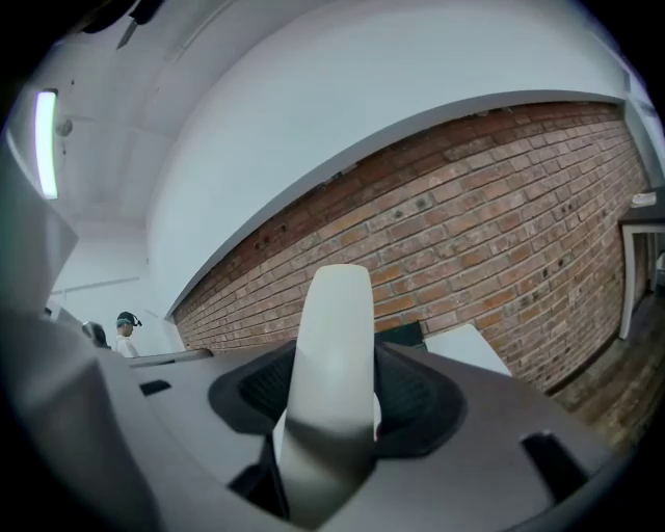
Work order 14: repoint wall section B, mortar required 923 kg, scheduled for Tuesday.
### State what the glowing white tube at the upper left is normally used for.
Lighting the room

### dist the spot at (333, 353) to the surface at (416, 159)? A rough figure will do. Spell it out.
twenty-five inches

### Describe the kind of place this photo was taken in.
An indoor room

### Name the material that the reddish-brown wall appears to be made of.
Brick

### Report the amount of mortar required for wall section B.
Wall section B requires 923 kg of mortar.

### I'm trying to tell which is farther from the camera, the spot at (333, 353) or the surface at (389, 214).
the surface at (389, 214)

